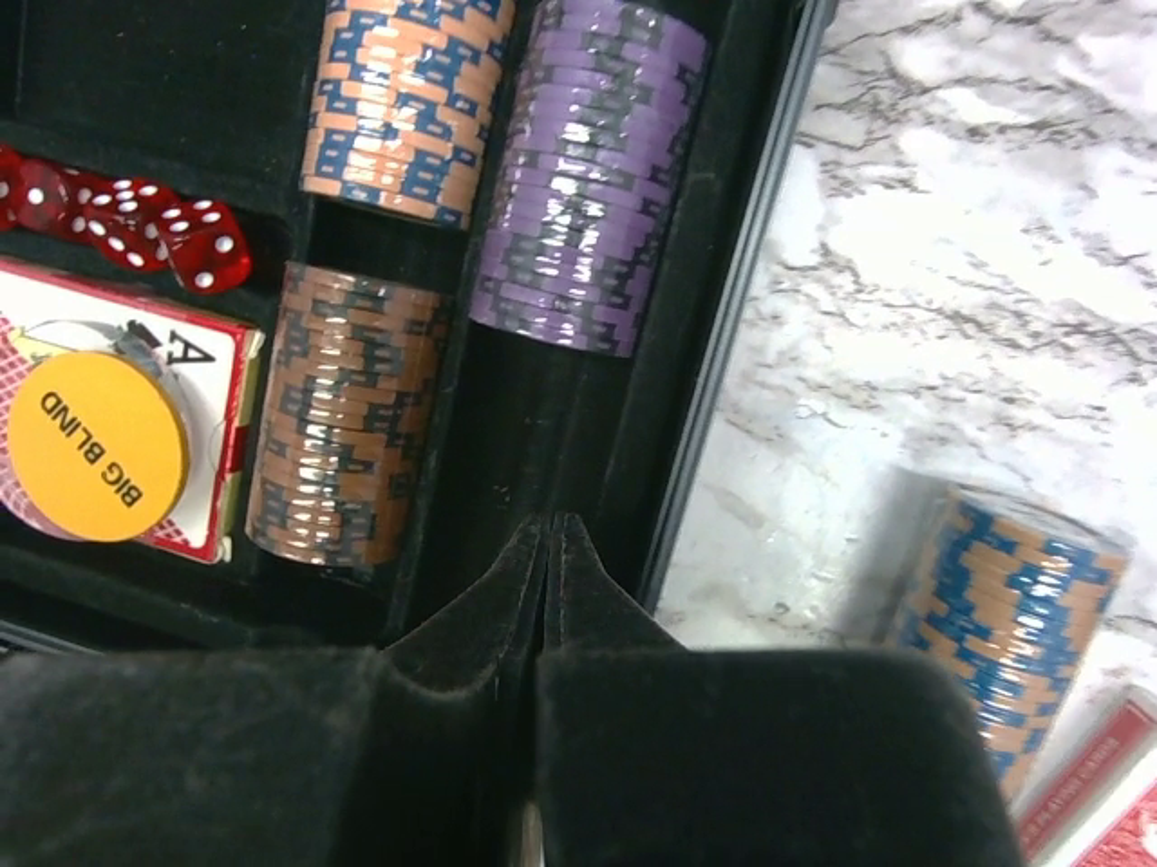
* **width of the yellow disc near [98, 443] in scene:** 48 millimetres.
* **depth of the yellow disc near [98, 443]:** 173 millimetres.
